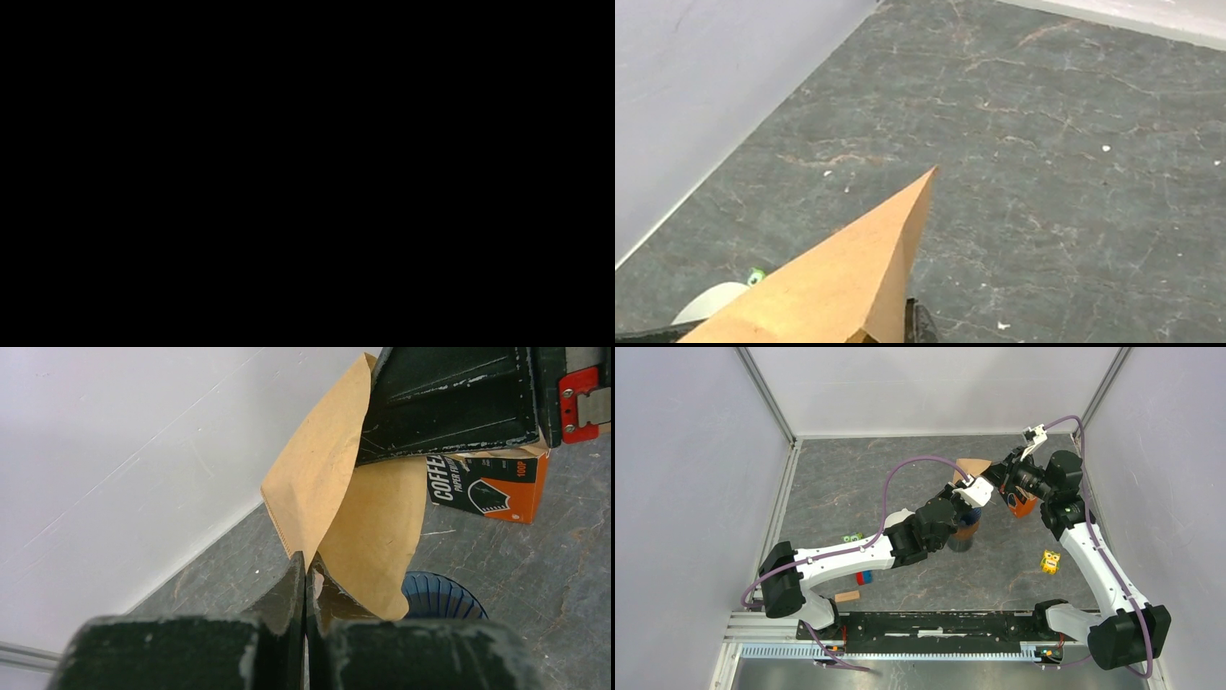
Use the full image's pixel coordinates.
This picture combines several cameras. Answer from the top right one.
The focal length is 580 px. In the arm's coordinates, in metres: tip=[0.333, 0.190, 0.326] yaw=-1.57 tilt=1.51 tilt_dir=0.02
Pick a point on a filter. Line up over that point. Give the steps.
Filter: pixel (808, 308)
Going straight down, the gripper lands at: (904, 316)
Error right in the image ~ -0.015 m
Error up in the image ~ -0.006 m
Image right, in the arm's axes = (cos(yaw), sin(yaw)) = (cos(-1.57), sin(-1.57)) = (0.001, -1.000)
Image up, in the arm's axes = (-sin(yaw), cos(yaw)) = (1.000, 0.001)
Move = error right * image right + error up * image up = -0.015 * (0.001, -1.000) + (-0.006) * (1.000, 0.001) = (-0.006, 0.015) m
Goal = tip + move = (0.333, 0.190) + (-0.006, 0.015) = (0.327, 0.205) m
Length of the move = sqrt((-0.006)**2 + 0.015**2) = 0.016 m
Lined up before the move (within 0.02 m)? 0.016 < 0.02, so yes
